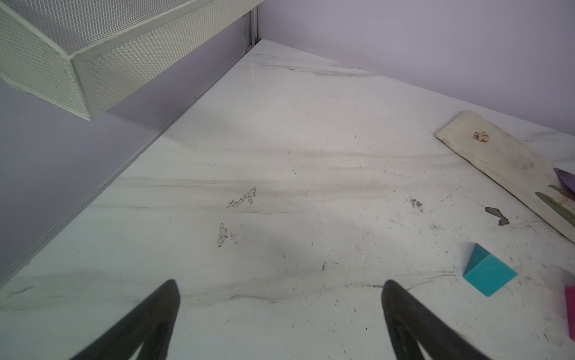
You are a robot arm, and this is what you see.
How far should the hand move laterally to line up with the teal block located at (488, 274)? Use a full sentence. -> Seen from the wrist camera, the teal block located at (488, 274) is offset from the fingertips by 24.5 cm right.
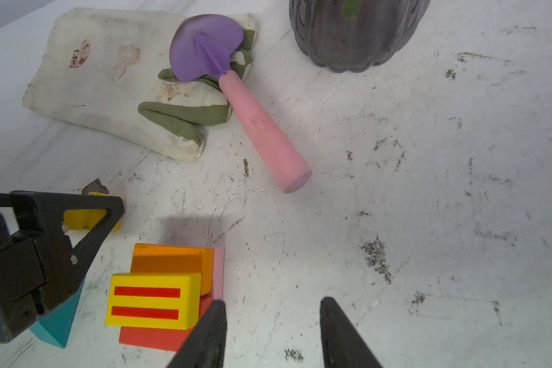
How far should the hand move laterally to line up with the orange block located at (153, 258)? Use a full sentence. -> Seen from the wrist camera, the orange block located at (153, 258) is offset from the fingertips by 8.1 cm left.
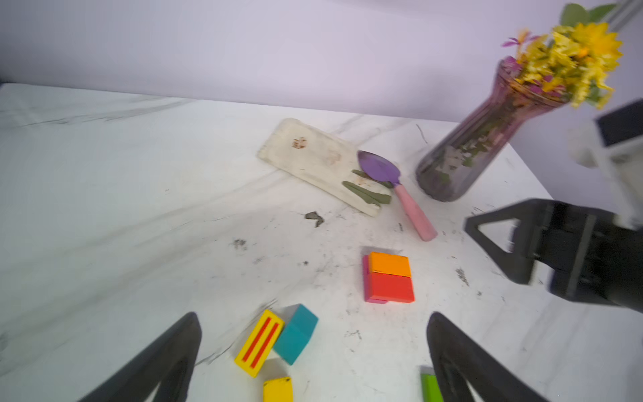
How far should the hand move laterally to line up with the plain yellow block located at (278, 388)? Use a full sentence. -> Seen from the wrist camera, the plain yellow block located at (278, 388) is offset from the fingertips by 3.6 cm left.
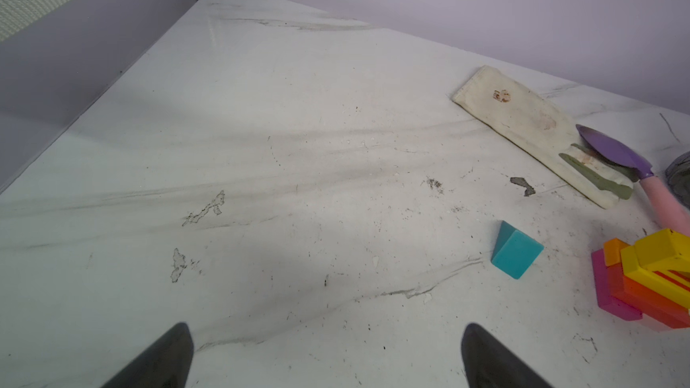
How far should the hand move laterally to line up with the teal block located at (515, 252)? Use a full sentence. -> Seen from the wrist camera, the teal block located at (515, 252) is offset from the fingertips by 19.0 cm right.
